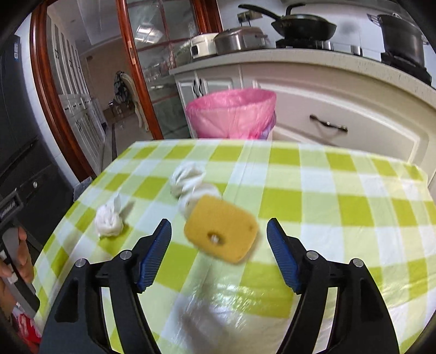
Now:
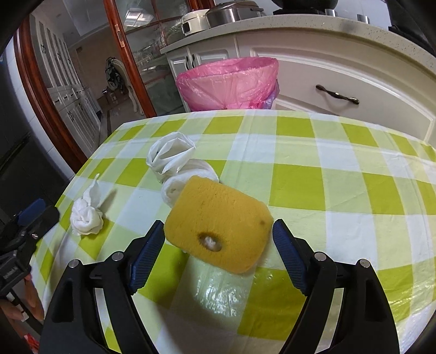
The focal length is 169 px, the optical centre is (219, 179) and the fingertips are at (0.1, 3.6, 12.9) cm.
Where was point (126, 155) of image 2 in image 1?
[141, 173]
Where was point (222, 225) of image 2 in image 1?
[224, 227]
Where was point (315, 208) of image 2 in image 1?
[294, 220]
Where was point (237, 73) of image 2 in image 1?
[239, 108]
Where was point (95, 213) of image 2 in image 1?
[118, 219]
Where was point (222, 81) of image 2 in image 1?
[226, 113]
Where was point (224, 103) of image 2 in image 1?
[227, 133]
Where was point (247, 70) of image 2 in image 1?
[248, 105]
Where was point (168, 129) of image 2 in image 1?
[179, 153]
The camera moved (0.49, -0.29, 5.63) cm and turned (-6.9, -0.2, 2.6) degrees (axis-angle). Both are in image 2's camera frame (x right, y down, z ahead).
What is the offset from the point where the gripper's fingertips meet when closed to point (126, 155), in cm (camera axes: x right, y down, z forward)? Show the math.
Same point in image 1: (141, 173)
Lens distortion: too large to triangulate
Estimated depth ≈ 27.7 cm
Right of the camera ≈ -17.3 cm
Down from the camera ≈ -4.5 cm
Offset = (right, down, depth) - fingertips = (-17.3, -4.5, 27.7) - (0.1, 3.6, 12.9) = (-17.4, -8.1, 14.8) cm
If I closed now, would that point be between the fingertips? no
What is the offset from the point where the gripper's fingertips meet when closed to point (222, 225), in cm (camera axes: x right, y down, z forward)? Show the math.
Same point in image 1: (224, 227)
Lens distortion: small
Without the rotation = (224, 227) rotated by (6.9, 0.2, -2.6) degrees = (226, 205)
Shift in y = 205 - 225 = -20 px
Pixels from centre = 205 - 179 = 26 px
Depth = (focal length × move down - pixels from centre × move ahead) / shift = (169 × (-0.29) - 26 × 5.63) / (-20) = (-49.01 - 146.38) / (-20) = -195.39 / (-20) = 9.8 cm
Right of the camera = (x - centre x) × depth / focal length = (222 - 219) × 9.8 / 169 = 0.2 cm
Down from the camera = (y - centre y) × depth / focal length = (225 - 179) × 9.8 / 169 = 2.7 cm
Offset = (right, down, depth) - fingertips = (0.2, 2.7, 9.8) - (0.1, 3.6, 12.9) = (0.1, -0.9, -3.1) cm
If I closed now, would that point be between the fingertips? maybe
